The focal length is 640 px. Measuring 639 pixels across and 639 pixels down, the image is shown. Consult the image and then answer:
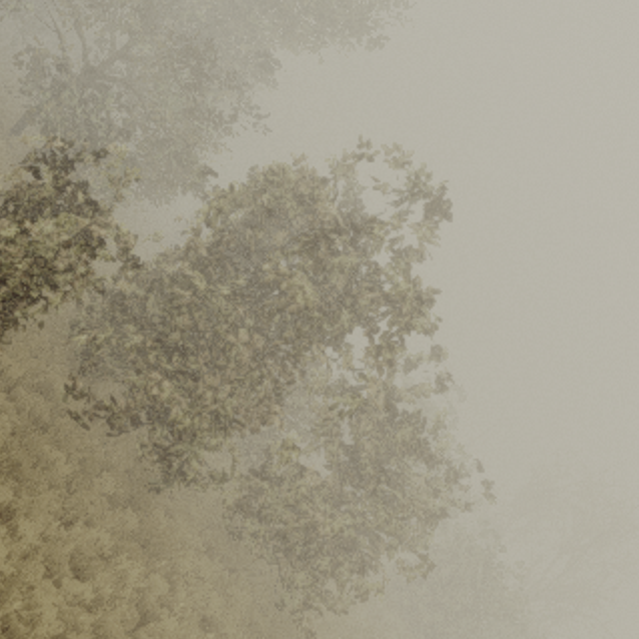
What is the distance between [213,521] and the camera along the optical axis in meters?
15.0

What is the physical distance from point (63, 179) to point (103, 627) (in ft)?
20.3

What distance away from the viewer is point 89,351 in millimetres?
13087

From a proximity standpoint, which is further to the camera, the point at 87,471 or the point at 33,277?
the point at 87,471

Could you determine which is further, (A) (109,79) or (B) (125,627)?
(A) (109,79)

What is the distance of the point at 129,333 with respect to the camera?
11.5 meters

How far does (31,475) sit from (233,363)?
344 cm

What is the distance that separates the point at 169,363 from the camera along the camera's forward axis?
34.7 ft

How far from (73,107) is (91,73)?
1.27 metres

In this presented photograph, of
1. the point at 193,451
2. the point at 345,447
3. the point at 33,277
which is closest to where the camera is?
the point at 33,277

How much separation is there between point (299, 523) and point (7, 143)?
655 inches

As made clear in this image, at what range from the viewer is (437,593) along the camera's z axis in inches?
1033

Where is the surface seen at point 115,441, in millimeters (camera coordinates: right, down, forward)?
(-4193, 2437, 12764)

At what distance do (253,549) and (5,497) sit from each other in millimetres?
5964

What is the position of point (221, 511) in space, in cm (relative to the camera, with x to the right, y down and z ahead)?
(-239, 436, 1517)

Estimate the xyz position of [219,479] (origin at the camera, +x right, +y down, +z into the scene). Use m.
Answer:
(-1.78, 2.65, 11.04)

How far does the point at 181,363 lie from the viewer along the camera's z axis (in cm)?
1057

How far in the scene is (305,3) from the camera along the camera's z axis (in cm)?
1923

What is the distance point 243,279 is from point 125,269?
2.77m

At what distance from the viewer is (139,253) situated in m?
28.5

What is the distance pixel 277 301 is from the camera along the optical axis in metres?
9.97

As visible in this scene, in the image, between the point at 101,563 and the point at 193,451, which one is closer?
the point at 101,563

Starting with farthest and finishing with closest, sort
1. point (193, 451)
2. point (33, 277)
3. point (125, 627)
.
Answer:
1. point (193, 451)
2. point (125, 627)
3. point (33, 277)
